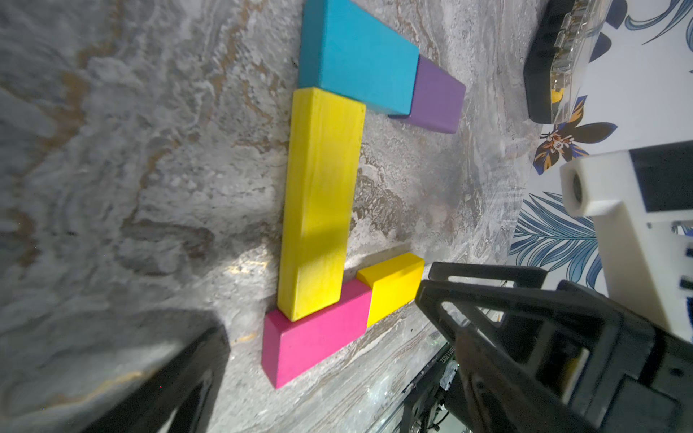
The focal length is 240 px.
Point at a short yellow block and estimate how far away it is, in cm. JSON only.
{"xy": [394, 289], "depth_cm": 15.9}
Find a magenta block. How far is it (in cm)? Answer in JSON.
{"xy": [318, 333], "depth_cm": 11.6}
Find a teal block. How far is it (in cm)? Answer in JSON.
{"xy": [356, 52], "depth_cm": 9.2}
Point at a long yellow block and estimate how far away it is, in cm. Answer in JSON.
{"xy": [318, 202], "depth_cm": 9.7}
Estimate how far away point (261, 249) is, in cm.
10.1
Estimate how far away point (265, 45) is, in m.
0.083
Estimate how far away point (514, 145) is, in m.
0.326
